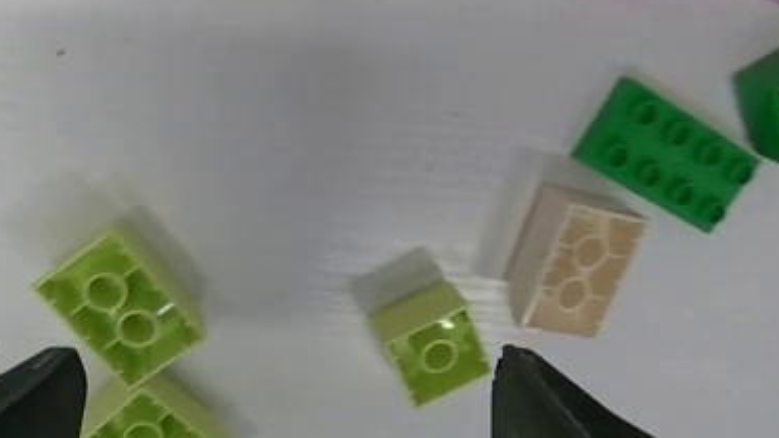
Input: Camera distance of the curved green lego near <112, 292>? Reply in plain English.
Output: About 25.5 centimeters.
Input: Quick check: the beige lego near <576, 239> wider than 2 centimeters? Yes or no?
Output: Yes.
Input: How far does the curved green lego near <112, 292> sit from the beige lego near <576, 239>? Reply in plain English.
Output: 15.4 centimeters or so.
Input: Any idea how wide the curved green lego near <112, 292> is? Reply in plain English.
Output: Roughly 4.5 centimeters.
